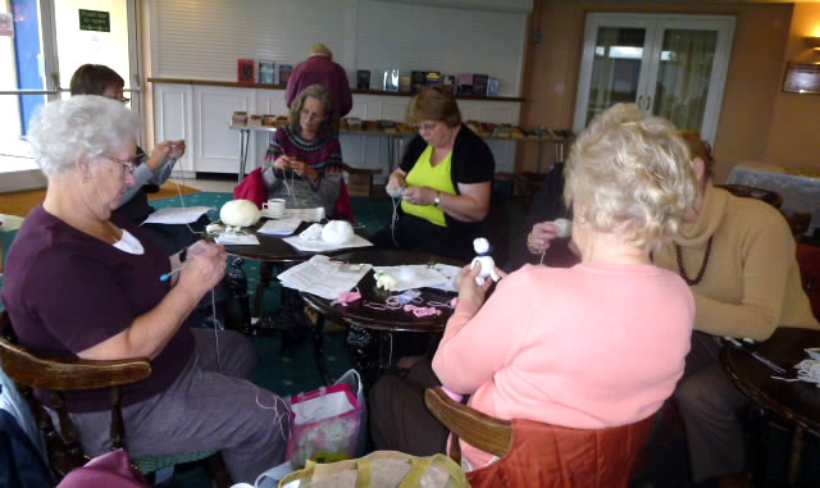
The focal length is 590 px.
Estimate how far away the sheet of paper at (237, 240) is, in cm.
232.0
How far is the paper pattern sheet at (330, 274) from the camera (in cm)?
200.4
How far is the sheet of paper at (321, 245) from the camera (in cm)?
236.3
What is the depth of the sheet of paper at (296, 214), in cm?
275.6
